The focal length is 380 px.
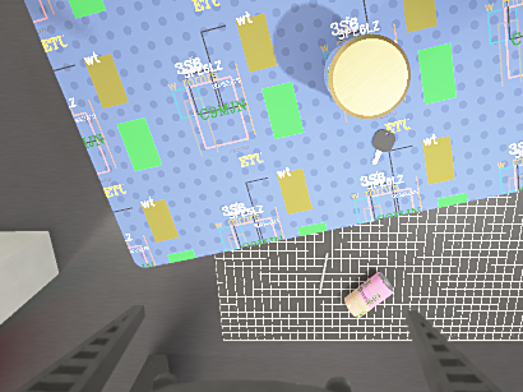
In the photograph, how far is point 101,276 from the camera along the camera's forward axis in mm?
1468

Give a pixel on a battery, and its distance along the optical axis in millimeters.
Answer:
[369,295], 495 millimeters

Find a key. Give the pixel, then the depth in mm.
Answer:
[381,143], 448 mm

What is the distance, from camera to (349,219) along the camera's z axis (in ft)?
1.613

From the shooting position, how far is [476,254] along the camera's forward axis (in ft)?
1.606

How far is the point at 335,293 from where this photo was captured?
535 millimetres

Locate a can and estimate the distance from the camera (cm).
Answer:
(367, 75), 32.4 cm

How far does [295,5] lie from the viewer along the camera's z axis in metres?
0.411

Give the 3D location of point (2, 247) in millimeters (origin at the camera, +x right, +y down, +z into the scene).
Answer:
(-823, 161, 1323)

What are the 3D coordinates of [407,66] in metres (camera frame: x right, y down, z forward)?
(0.130, -0.114, 0.318)

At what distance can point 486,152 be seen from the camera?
439 millimetres

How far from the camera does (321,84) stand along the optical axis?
1.432ft

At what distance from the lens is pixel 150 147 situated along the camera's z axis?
0.490m

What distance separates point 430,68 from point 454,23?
52 mm
